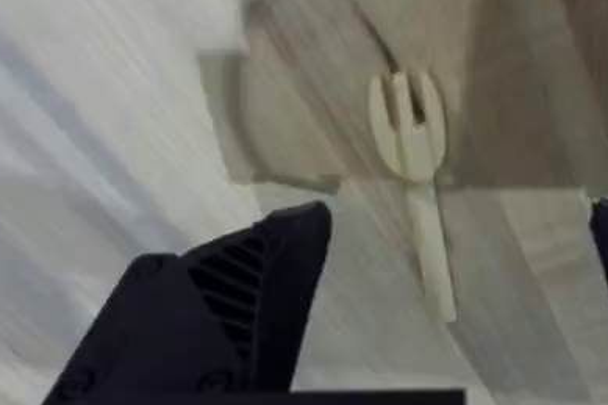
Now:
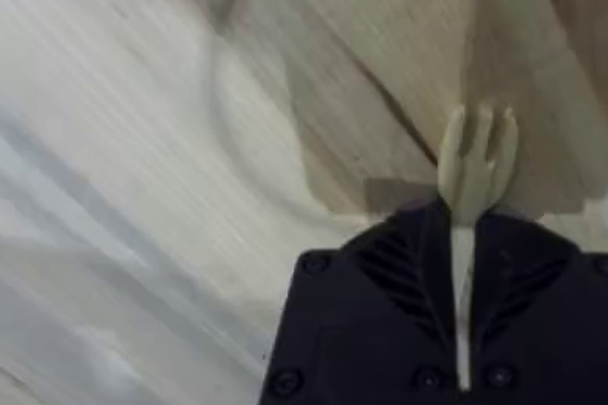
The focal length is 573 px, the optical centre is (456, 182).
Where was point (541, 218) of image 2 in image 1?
[522, 190]
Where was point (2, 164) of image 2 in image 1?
out of view
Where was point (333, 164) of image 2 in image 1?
[326, 117]
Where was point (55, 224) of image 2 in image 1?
[37, 151]
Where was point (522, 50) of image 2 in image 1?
[522, 21]
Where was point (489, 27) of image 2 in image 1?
out of view
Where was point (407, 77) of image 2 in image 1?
[408, 36]
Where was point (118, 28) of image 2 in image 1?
out of view
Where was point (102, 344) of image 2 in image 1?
[70, 282]
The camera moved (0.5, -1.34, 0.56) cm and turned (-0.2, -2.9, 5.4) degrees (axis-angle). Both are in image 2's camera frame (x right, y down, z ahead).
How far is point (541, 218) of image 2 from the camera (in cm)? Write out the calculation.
Same point in image 1: (522, 190)
Lens distortion: small
Without the rotation = (522, 190) rotated by (0.2, 2.9, -5.4) degrees = (552, 180)
Parallax in y = 180 - 218 = -38 px
Pixels from centre = 180 - 182 = -2 px
Depth = (focal length * move down - pixels from centre * move ahead) / parallax = (573 * (-1.34) - (-2) * 0.56) / (-38) = (-767.82 - (-1.12)) / (-38) = -766.7 / (-38) = 20.2 cm
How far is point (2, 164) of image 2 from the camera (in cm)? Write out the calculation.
Same point in image 1: out of view, so can't triangulate
Depth by eye ≈ 19.8 cm
